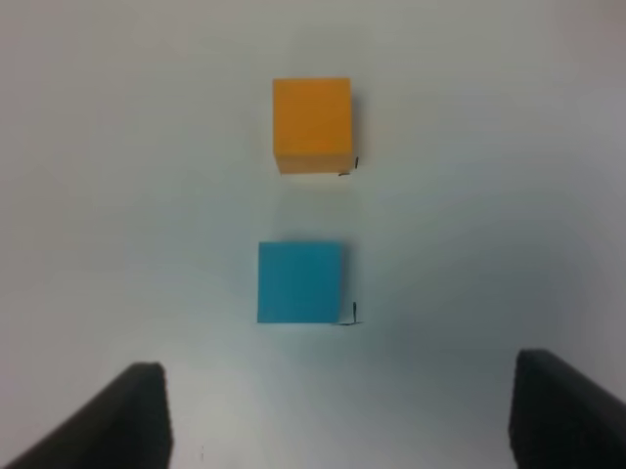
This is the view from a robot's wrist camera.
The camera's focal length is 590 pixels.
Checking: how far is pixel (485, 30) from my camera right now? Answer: 13.9 in
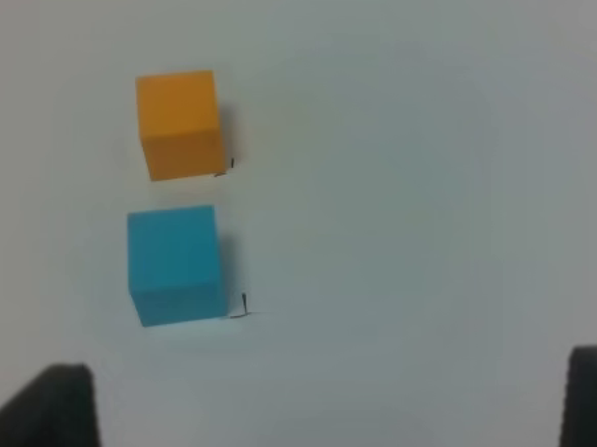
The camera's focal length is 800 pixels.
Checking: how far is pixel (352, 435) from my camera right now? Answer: 14.2 in
